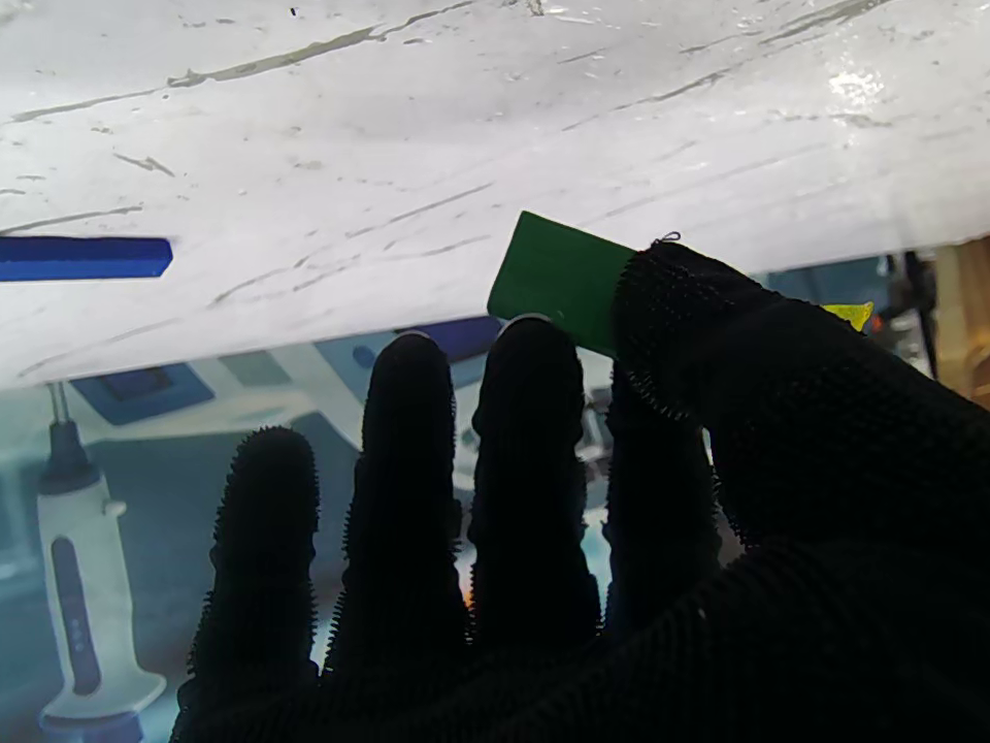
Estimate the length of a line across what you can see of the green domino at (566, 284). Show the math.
Real size ~ 1.8 cm
Endpoints: (553, 321), (585, 232)
Apparent size = sqrt((585 - 553)**2 + (321 - 232)**2) = 95 px
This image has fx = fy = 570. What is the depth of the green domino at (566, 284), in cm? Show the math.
Distance = focal length * real size / apparent size = 570 * 1.8 / 95 = 10.8 cm
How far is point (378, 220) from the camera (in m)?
0.183
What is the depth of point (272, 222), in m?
0.166
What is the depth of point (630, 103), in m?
0.144
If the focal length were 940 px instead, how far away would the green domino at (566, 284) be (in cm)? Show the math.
Distance = focal length * real size / apparent size = 940 * 1.8 / 95 = 17.8 cm
